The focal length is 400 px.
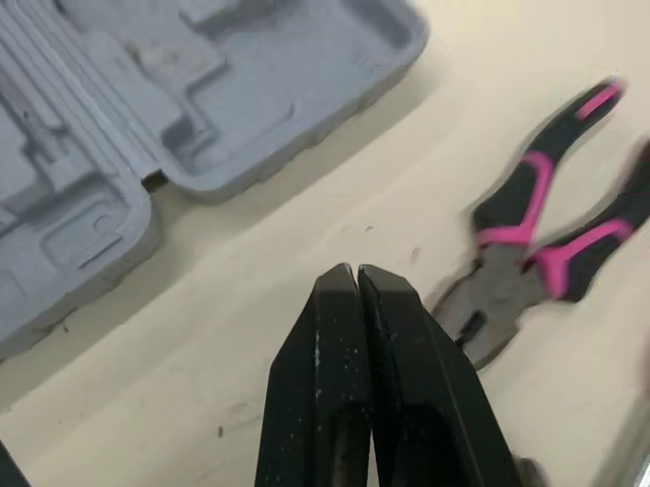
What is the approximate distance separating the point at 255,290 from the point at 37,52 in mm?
119

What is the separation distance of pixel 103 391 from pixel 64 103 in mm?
102

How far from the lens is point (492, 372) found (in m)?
0.15

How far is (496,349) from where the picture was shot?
0.14 m

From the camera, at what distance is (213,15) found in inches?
6.36

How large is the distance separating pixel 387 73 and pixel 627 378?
0.487 ft

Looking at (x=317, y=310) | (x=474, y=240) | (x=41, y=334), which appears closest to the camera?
(x=317, y=310)

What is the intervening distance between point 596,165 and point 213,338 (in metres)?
0.18

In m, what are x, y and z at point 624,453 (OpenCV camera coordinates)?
(0.106, 0.073, 0.140)

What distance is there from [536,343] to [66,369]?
171 millimetres

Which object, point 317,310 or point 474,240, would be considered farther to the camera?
point 474,240

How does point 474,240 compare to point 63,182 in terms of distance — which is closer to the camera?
point 63,182

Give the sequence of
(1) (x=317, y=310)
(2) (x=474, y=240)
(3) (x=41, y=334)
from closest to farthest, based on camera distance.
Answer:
(1) (x=317, y=310)
(3) (x=41, y=334)
(2) (x=474, y=240)

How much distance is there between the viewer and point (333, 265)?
0.15 m

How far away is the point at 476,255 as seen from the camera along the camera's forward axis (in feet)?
0.52

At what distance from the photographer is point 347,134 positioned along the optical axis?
0.558ft

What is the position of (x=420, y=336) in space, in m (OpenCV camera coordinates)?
(0.016, 0.015, 0.067)

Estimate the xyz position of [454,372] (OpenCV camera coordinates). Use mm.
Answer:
(20, 20, 63)

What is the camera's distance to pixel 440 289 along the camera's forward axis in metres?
0.15

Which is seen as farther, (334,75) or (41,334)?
(334,75)

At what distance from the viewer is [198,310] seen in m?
0.14

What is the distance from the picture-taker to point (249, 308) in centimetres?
14.6

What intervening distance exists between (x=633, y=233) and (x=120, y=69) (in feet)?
0.68
